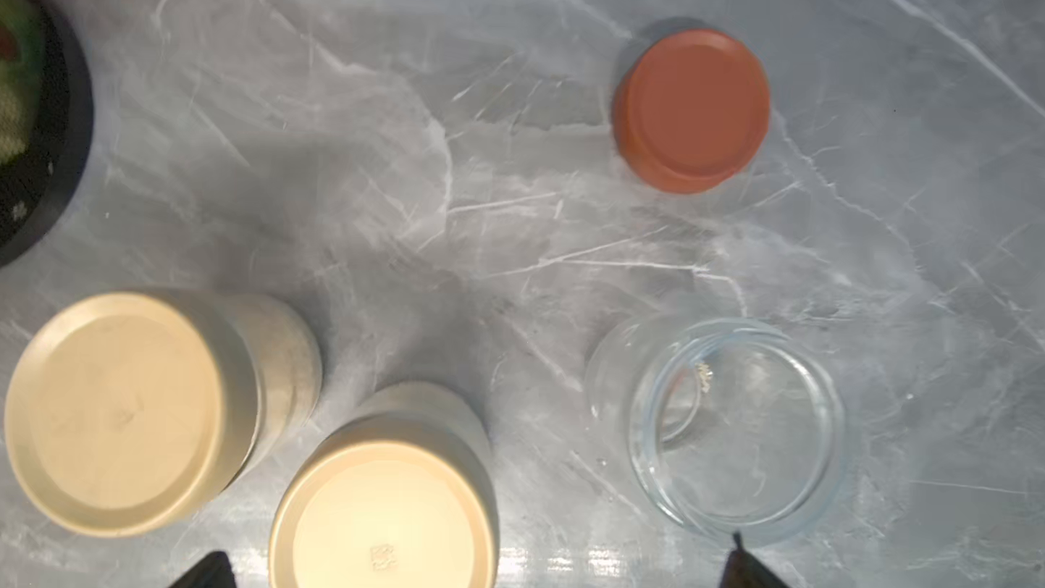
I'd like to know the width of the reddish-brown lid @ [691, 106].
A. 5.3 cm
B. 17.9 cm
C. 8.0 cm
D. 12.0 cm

C

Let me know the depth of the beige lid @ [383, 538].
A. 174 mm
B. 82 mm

A

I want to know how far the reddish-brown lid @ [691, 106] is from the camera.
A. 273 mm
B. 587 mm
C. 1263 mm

A

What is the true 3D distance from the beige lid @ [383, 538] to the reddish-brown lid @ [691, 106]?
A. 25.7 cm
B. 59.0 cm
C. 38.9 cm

A

